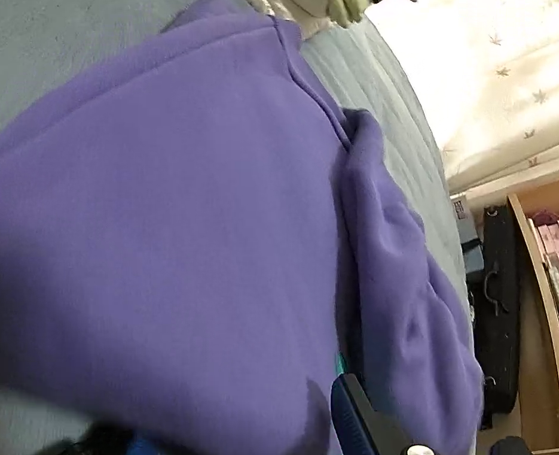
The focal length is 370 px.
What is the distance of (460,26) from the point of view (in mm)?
1051

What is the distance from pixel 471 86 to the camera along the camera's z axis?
1.19 metres

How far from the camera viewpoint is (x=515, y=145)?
119.2 centimetres

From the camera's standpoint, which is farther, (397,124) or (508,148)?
(508,148)

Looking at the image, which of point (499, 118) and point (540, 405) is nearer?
point (540, 405)

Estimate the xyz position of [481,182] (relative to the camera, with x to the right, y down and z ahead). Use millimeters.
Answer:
(834, -216, 1365)

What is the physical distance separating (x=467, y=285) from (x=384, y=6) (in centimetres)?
102.0

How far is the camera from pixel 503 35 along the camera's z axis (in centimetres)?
101.1

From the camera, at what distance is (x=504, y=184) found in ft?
4.42

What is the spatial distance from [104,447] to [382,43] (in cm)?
124.1

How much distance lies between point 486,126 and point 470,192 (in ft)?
1.05

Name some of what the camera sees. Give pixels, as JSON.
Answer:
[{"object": "hoodie", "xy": [158, 242]}]

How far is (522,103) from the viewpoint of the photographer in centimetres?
110.3

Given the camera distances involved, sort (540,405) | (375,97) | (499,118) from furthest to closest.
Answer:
1. (499,118)
2. (540,405)
3. (375,97)

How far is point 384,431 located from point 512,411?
137.7 centimetres

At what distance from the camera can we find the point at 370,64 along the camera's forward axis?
24.61 inches

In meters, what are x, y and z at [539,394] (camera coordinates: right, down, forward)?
(0.910, 0.510, 0.934)

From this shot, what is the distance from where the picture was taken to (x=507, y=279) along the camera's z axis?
1.07 meters
